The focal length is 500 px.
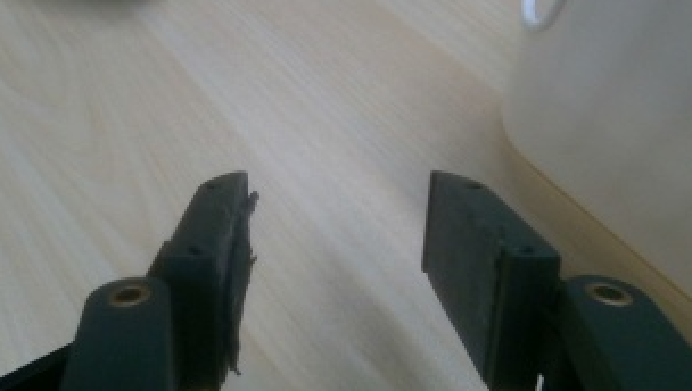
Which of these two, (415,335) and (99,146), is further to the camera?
(99,146)

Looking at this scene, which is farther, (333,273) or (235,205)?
(333,273)

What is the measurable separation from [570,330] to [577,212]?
98 mm

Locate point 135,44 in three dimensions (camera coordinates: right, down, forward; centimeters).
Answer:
(-8.7, -6.3, 19.5)

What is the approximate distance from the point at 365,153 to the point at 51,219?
0.109 m

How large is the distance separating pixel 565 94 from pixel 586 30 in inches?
0.76

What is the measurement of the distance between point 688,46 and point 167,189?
0.466ft

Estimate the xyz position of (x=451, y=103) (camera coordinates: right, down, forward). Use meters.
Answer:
(0.037, -0.033, 0.178)

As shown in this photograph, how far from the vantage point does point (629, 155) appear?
0.406ft

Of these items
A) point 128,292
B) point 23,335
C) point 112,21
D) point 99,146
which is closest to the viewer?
point 128,292

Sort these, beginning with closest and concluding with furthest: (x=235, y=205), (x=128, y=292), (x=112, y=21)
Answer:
1. (x=128, y=292)
2. (x=235, y=205)
3. (x=112, y=21)

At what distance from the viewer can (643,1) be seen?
0.315ft

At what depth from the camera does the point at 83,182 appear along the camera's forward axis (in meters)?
0.165

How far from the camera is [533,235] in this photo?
0.080 meters

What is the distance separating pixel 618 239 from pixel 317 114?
3.96 inches

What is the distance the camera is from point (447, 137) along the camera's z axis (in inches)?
6.74

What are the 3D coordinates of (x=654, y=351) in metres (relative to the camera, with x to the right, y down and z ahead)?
(0.035, 0.018, 0.062)

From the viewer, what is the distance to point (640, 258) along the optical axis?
149mm

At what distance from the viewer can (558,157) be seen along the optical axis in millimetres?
145

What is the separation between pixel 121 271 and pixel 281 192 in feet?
0.185

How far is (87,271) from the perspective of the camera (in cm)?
15.0

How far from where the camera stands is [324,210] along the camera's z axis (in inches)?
6.26

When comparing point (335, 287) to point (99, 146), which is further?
point (99, 146)
